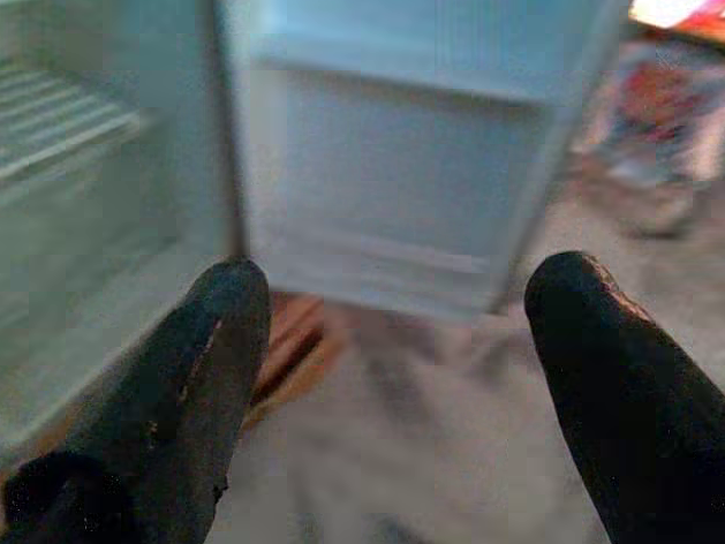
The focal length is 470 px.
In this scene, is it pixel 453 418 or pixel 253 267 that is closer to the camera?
pixel 253 267

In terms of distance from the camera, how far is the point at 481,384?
94.7 centimetres

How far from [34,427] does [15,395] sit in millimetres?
48

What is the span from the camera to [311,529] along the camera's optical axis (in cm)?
75.8

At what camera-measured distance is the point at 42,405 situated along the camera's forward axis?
0.523 m

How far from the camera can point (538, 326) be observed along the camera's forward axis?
0.099 meters

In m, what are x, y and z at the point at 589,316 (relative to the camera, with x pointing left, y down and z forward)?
(-0.039, 0.008, 0.081)

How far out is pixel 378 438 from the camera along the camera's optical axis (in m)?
0.861

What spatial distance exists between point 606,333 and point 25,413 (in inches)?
24.09

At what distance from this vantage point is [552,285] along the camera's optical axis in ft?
0.311

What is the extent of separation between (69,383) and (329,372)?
0.482m

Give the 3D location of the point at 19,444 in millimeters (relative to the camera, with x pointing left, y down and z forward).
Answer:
(376, 188, 512)

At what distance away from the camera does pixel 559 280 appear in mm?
94

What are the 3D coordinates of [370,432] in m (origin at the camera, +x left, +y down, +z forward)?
(-0.015, 0.296, 0.866)

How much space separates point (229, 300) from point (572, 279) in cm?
6.4

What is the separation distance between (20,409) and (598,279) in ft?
1.984

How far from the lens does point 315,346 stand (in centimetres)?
90.5

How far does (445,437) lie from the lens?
2.856 feet
